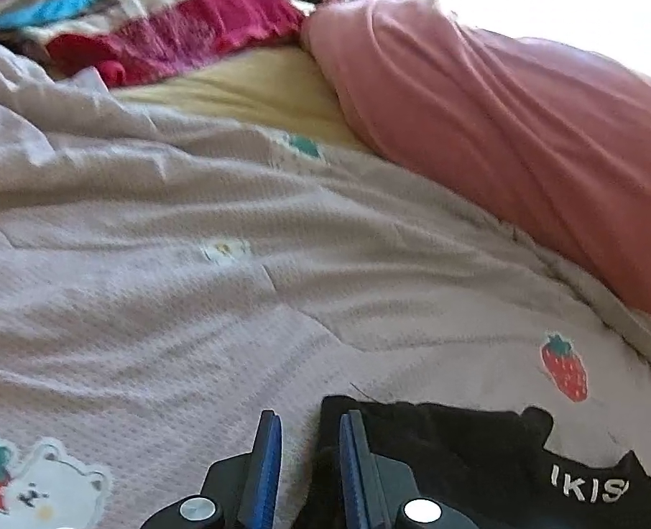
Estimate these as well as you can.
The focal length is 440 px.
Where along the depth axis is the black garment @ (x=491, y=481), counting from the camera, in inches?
8.3 in.
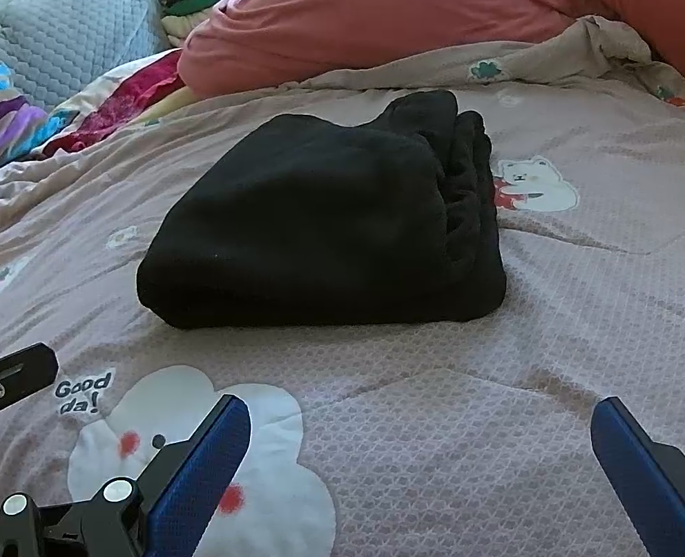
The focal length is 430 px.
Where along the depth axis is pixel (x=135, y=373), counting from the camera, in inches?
8.7 in.
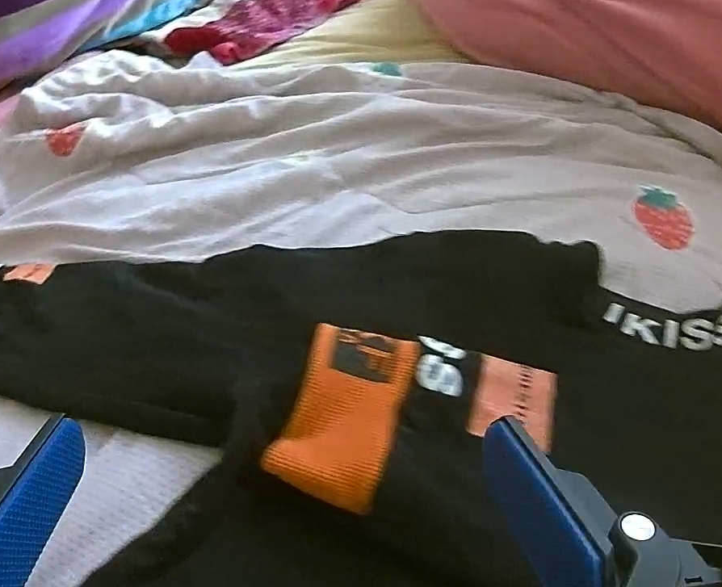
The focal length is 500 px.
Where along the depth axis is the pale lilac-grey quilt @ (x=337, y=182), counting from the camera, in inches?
15.5 in.
